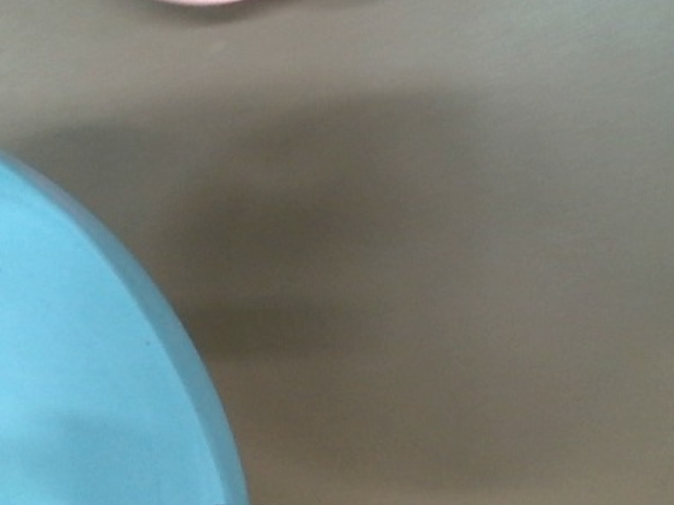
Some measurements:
Estimate the distance that separates the spot at pixel x=608, y=442 and the spot at pixel x=500, y=441. (Unit: inches)
=> 2.1
Can you tell how far the spot at pixel x=251, y=302 is from the camera in inches?
=> 13.5
Along the viewing direction, how far away is the spot at pixel x=156, y=103 in inches?
=> 12.6
Tell me the distance from the camera to the spot at pixel x=231, y=227. (Unit: inches)
=> 13.1
distance camera the spot at pixel x=376, y=365
(Unit: inches)
=> 13.5
From the camera, how far is the spot at pixel x=608, y=442 in inches?
=> 13.4
how far away is the spot at pixel x=557, y=468 from the spot at pixel x=376, y=365
(Unit: inches)
=> 4.3
